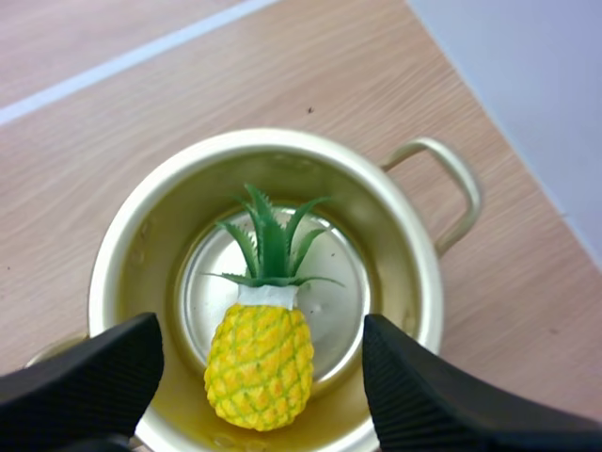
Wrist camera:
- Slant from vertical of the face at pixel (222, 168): 8 deg
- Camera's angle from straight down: 14 deg
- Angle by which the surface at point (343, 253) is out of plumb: 84 deg
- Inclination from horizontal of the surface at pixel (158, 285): 84 deg
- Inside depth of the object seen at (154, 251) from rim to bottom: 0.071 metres
